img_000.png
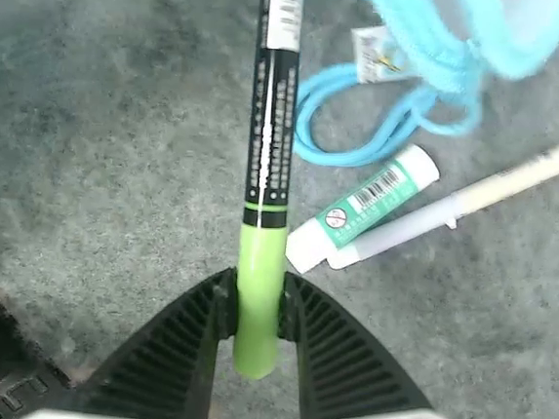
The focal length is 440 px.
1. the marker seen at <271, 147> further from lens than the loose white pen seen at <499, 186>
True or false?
false
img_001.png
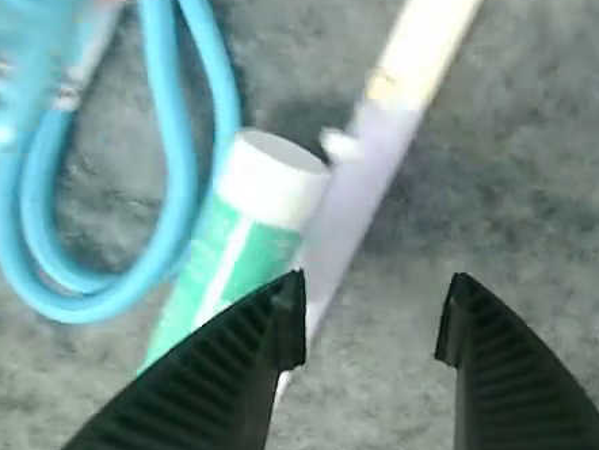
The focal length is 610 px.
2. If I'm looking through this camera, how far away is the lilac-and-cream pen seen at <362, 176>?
133 millimetres
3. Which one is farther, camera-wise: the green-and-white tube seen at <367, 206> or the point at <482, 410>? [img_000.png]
the point at <482, 410>
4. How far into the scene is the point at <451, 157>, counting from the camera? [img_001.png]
130 millimetres
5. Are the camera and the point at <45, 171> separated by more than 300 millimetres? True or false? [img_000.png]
false
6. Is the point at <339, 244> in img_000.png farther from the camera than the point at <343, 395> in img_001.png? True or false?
true
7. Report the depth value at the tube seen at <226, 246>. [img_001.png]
125 millimetres
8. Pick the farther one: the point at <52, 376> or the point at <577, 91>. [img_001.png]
the point at <52, 376>
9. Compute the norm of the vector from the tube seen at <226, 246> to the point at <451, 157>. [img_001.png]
51 millimetres
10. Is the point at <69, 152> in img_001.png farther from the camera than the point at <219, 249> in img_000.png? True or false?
false
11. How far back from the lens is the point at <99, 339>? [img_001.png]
154 millimetres
